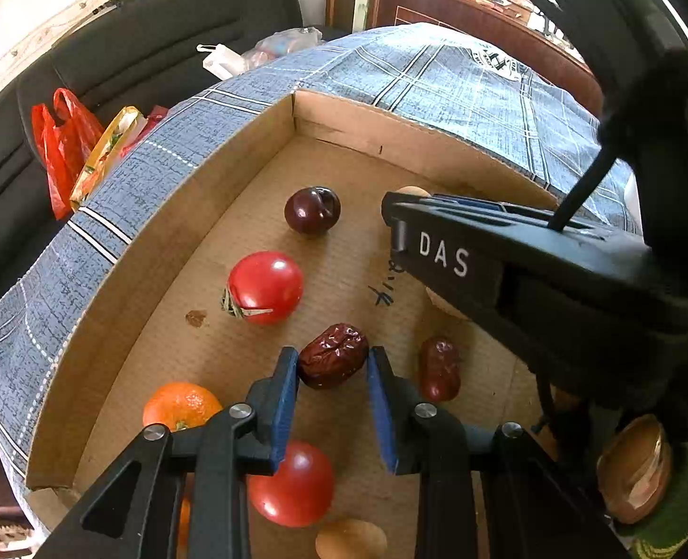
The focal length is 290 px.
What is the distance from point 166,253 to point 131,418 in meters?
0.087

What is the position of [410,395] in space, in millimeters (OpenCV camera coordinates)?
(22, 38, 89)

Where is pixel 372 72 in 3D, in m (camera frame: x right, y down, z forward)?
(0.033, -0.221, 0.255)

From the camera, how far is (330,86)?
225mm

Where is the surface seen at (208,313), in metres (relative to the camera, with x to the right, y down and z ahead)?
(-0.067, 0.017, 0.133)

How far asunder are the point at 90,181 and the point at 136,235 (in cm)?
69.9

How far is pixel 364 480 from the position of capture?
0.107 metres

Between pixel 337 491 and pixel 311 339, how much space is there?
73 millimetres

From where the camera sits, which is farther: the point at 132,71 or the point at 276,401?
the point at 132,71

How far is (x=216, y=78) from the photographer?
0.681 meters

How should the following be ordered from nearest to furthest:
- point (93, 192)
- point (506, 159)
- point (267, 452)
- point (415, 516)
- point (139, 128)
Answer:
point (267, 452), point (415, 516), point (93, 192), point (506, 159), point (139, 128)

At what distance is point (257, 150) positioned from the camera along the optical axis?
0.166 metres

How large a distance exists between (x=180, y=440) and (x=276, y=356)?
66mm

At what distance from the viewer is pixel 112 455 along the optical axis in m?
0.091

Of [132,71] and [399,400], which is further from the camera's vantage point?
[132,71]

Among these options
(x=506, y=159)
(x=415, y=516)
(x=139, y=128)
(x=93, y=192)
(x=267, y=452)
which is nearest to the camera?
(x=267, y=452)

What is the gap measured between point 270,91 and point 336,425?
0.259m

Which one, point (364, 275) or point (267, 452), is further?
point (364, 275)

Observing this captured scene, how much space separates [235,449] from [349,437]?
0.214 ft

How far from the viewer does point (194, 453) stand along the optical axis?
0.062m

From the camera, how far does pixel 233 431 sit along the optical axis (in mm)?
68

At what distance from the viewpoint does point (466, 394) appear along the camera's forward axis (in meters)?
0.129

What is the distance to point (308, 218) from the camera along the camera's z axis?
142 millimetres
